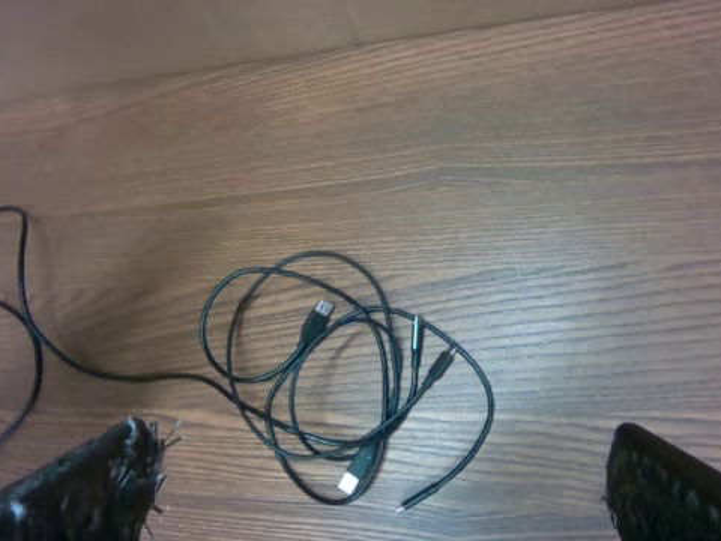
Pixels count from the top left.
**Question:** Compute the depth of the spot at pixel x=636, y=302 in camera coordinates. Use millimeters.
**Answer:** 377 mm

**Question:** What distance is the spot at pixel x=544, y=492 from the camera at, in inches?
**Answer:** 14.2 in

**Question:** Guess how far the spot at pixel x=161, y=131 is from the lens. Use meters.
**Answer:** 0.563 m

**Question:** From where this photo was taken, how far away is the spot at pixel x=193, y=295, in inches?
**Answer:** 19.4 in

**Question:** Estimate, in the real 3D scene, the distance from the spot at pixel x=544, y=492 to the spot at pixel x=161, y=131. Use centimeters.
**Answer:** 52.9 cm

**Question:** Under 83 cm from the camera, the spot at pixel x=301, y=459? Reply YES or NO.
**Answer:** YES

